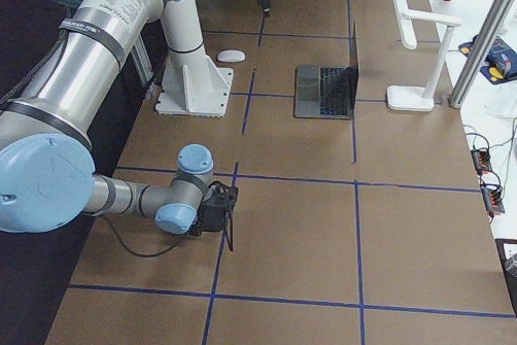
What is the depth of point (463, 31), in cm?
190.5
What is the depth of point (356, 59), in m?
1.60
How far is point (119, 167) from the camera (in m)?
1.27
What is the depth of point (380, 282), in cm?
104.4
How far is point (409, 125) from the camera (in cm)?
139.4
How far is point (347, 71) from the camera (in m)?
1.55
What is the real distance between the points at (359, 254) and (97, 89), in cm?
81.1
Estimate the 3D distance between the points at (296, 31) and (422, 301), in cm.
128.0
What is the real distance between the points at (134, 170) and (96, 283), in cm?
39.0
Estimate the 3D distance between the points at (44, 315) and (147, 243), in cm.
36.3
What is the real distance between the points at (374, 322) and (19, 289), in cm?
92.2
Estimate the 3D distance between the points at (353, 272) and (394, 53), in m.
1.04
